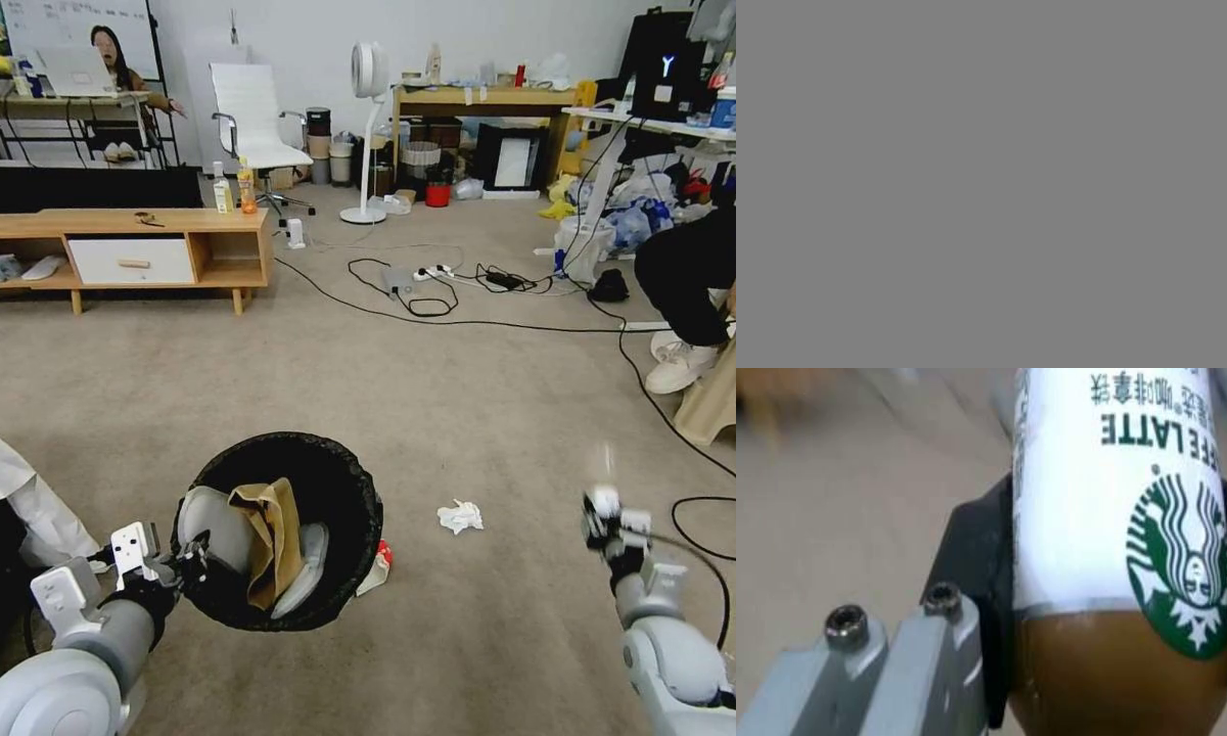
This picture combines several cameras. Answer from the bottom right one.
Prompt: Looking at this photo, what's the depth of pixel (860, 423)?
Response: About 1.60 metres.

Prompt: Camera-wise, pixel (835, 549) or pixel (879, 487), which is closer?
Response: Pixel (835, 549).

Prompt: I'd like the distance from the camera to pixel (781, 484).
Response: About 1.27 metres.

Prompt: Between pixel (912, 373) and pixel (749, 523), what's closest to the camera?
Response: That would be pixel (749, 523).

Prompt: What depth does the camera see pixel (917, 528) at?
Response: The camera is 1.07 metres from pixel (917, 528).

